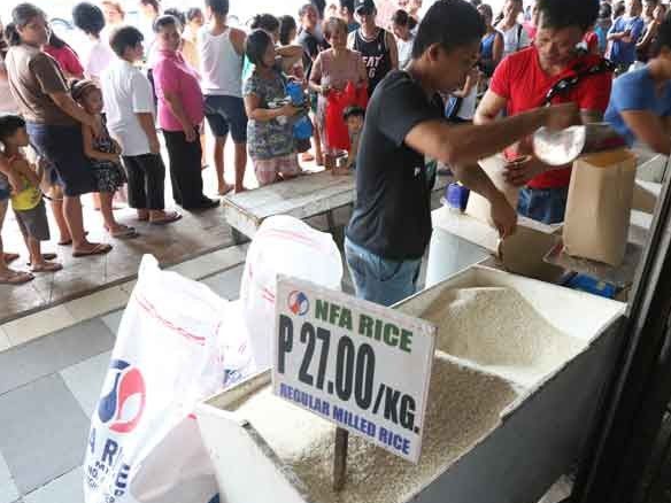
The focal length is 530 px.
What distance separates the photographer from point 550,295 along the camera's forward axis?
4.70 ft

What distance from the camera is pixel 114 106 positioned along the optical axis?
3571 mm

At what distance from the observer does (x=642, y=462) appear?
54.4 inches

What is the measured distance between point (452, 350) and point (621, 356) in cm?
44

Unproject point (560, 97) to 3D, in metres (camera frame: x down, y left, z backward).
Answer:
(-0.59, -0.86, -1.95)

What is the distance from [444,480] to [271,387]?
1.21 feet

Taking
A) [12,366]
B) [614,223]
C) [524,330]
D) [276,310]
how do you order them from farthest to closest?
1. [12,366]
2. [614,223]
3. [524,330]
4. [276,310]

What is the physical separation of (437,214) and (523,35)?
16.1 ft

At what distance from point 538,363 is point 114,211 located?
3845mm

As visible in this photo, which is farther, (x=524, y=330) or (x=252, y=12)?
(x=252, y=12)

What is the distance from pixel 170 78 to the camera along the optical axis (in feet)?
12.0

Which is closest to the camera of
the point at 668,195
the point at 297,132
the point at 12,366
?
the point at 668,195

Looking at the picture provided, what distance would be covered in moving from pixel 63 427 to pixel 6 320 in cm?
103

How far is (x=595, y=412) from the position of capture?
4.58ft

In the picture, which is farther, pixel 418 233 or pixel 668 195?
pixel 418 233

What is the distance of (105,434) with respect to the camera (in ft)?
4.11

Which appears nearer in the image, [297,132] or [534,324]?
[534,324]

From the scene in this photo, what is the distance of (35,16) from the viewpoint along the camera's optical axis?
2939mm

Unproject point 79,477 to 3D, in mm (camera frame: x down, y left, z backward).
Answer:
(809, 913, -1966)

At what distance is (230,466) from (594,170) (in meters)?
1.31

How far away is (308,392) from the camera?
912mm

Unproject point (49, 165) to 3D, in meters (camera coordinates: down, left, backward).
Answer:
(-0.53, 1.75, -3.34)

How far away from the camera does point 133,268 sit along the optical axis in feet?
11.3
